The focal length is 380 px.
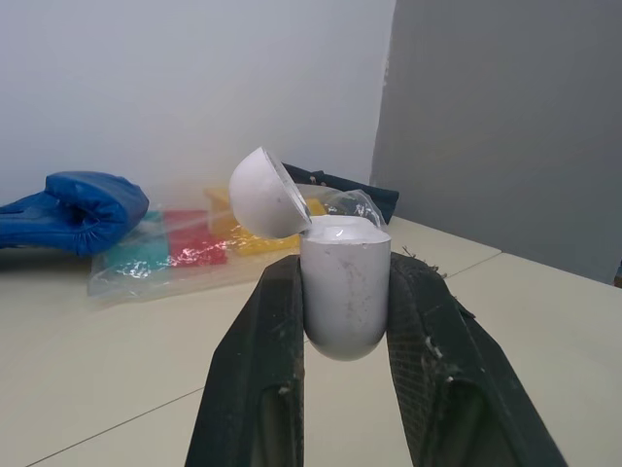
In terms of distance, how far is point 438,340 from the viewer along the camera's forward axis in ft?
0.205

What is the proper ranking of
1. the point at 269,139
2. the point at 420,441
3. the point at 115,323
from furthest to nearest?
1. the point at 269,139
2. the point at 115,323
3. the point at 420,441

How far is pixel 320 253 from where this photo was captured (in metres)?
0.079

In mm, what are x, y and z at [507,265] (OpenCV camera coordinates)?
(325, 49, 626)

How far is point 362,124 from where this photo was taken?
88.5 centimetres

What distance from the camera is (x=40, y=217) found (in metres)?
0.410

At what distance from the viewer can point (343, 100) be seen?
2.724ft

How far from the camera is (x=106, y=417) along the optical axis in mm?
251

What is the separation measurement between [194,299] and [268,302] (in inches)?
14.66

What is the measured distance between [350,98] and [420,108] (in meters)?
0.160

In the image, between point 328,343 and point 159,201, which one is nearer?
point 328,343

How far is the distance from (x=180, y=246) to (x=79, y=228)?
104 millimetres

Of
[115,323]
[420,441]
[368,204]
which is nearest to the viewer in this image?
[420,441]

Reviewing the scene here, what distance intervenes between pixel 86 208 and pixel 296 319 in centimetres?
40.8

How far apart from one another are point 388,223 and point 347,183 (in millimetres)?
167

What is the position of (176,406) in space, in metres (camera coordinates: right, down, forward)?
(-0.094, 0.120, 0.267)

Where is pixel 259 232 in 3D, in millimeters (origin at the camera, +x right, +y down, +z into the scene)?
(-11, -1, 85)

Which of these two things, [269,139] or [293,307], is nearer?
[293,307]

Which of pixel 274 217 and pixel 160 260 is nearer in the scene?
pixel 274 217

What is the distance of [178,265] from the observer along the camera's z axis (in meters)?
0.426

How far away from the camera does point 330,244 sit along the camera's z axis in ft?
0.255

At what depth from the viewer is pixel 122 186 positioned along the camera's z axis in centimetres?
47.0

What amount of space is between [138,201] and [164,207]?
110mm
